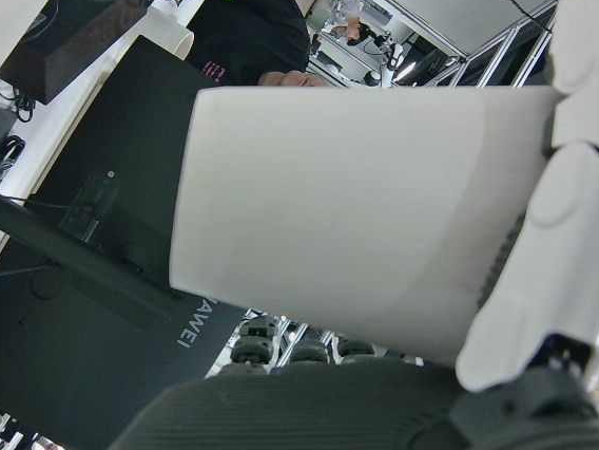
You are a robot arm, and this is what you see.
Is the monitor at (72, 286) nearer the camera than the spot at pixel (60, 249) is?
No.
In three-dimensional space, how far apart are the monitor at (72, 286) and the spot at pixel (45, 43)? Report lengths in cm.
roughly 29.9 centimeters
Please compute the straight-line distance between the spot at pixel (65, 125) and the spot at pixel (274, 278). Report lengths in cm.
Straight line: 83.8 centimeters.
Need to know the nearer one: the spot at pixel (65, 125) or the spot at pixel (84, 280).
Looks like the spot at pixel (84, 280).
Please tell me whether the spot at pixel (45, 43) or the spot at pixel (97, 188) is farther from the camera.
The spot at pixel (97, 188) is deeper.
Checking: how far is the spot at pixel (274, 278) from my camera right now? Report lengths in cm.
Maybe 12.5 centimeters.
